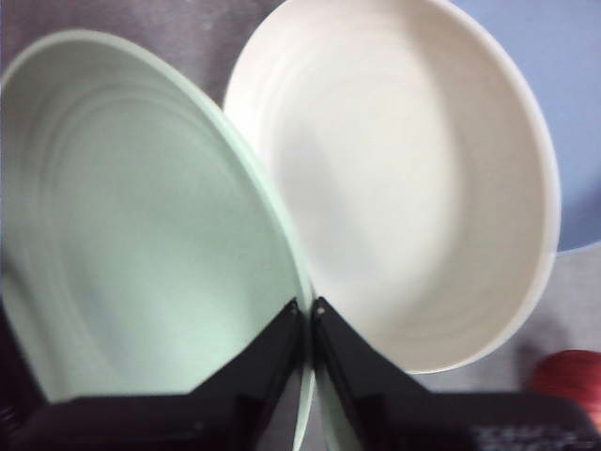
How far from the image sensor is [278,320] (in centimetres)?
11.2

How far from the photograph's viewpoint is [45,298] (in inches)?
8.64

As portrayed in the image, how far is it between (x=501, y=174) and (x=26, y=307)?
242 mm

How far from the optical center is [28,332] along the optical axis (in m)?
0.22

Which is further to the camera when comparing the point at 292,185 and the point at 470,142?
the point at 292,185

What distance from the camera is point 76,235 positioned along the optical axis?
204mm

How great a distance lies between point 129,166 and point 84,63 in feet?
0.14

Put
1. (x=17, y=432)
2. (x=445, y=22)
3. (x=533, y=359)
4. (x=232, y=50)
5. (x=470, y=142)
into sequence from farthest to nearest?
1. (x=533, y=359)
2. (x=232, y=50)
3. (x=17, y=432)
4. (x=470, y=142)
5. (x=445, y=22)

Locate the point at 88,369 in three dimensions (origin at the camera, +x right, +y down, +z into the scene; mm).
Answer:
(-108, 71, 212)

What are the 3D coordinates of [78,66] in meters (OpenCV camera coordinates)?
(-0.087, -0.061, 0.163)

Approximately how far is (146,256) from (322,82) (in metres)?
0.13

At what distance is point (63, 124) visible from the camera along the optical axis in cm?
18.3

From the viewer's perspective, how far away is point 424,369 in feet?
0.74

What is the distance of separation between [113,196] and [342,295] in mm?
150

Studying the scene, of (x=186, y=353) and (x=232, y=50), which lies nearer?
(x=186, y=353)

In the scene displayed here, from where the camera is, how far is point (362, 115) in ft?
0.76

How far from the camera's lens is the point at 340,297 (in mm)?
276

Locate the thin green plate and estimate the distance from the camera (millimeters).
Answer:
(123, 236), 192 millimeters
